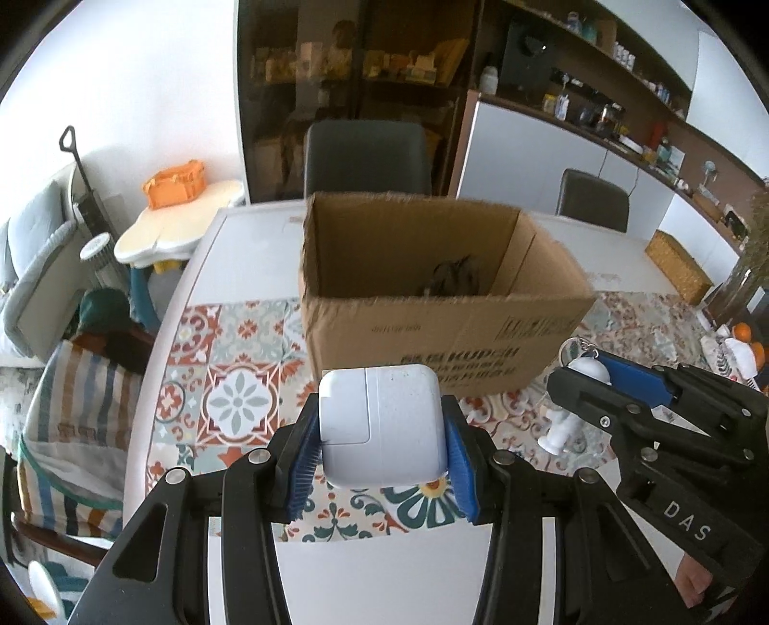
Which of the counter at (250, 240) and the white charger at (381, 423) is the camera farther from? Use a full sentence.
Of the counter at (250, 240) and the white charger at (381, 423), the camera is farther from the counter.

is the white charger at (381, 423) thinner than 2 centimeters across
No

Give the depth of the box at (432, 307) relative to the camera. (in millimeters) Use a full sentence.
The estimated depth of the box at (432, 307) from the camera is 177 millimeters.

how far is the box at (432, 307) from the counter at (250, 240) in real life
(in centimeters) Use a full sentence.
The distance from the counter at (250, 240) to the box at (432, 307) is 40.9 centimeters.

